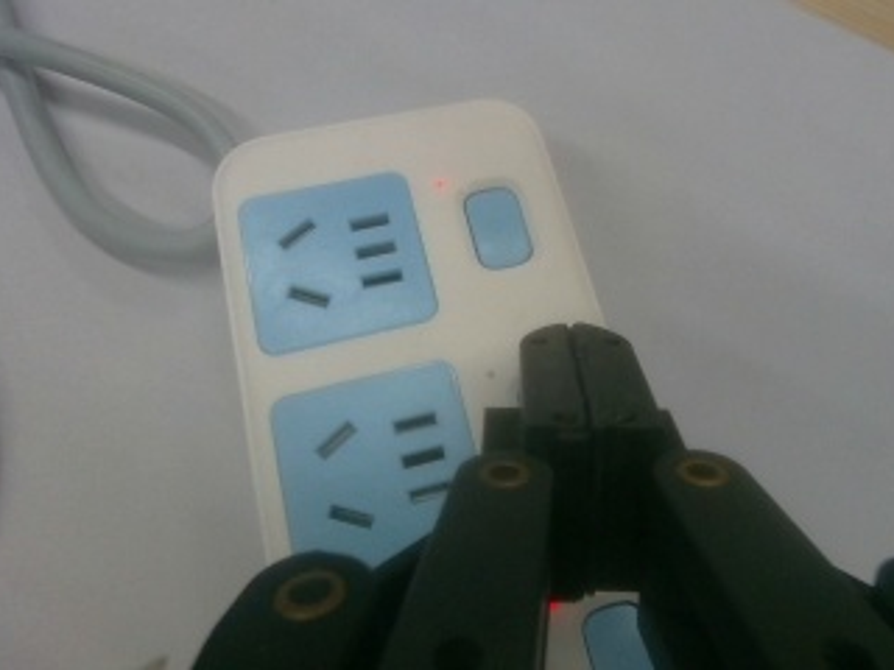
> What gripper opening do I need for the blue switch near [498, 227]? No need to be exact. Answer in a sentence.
In reality, the blue switch near [498, 227] is 0.01 meters wide.
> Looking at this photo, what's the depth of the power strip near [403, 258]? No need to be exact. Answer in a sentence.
The estimated depth of the power strip near [403, 258] from the camera is 0.12 meters.
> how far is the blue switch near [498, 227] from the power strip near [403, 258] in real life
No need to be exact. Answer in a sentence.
The actual distance between the power strip near [403, 258] and the blue switch near [498, 227] is close to 0.02 meters.
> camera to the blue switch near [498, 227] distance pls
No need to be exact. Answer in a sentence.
The blue switch near [498, 227] sits 0.13 meters from the camera.
